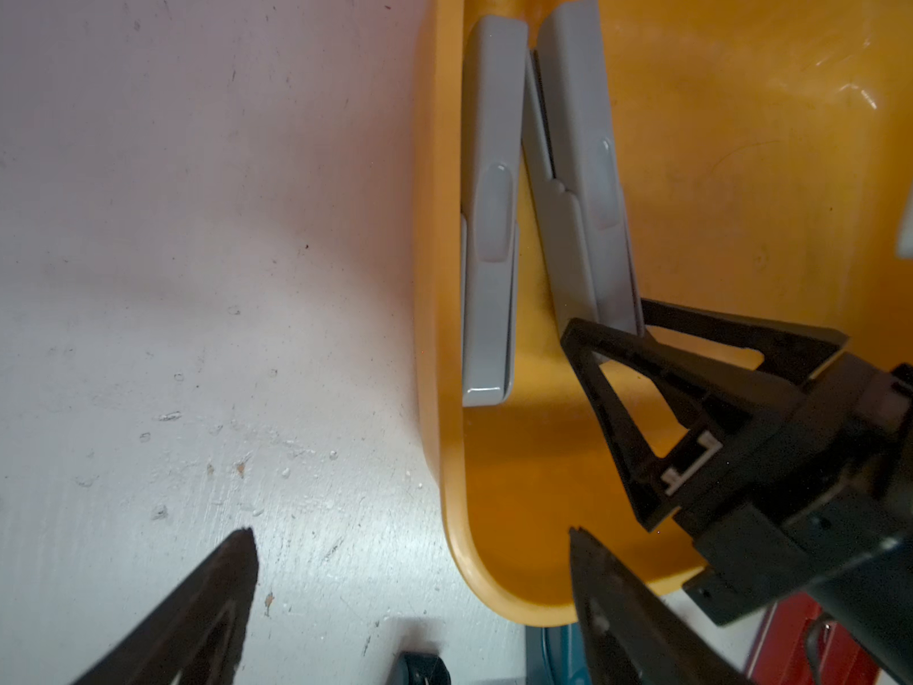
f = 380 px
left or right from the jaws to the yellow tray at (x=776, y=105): right
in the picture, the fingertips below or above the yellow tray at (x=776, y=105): below
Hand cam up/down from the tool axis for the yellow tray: up
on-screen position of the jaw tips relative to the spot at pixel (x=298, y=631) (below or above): above
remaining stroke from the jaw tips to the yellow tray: 204 mm
